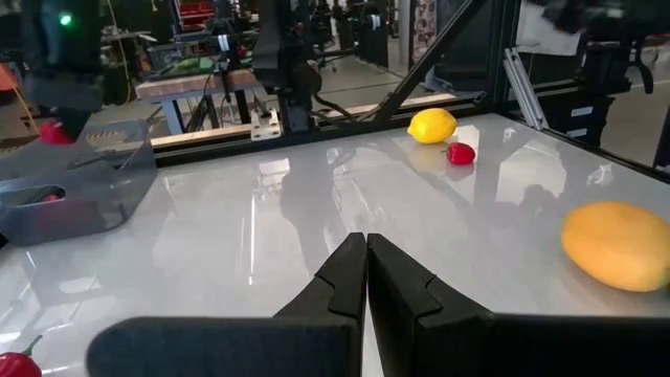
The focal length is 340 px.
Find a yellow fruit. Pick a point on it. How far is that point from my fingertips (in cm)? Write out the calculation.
Where the fingertips would meet: at (368, 250), depth ≈ 11.0 cm
Yellow fruit: at (615, 239), depth ≈ 21.9 cm
Ahead = object depth − fingertip depth = 21.9 − 11.0 = 10.9 cm
Right of the fingertips ≈ 17.1 cm
Down from the fingertips ≈ 1.2 cm
Distance = √(ahead² + right² + down²) = √(10.9² + 17.1² + 1.2²) = 20.3 cm
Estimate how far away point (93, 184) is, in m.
0.353
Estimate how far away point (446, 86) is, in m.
2.312
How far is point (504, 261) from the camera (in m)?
0.275
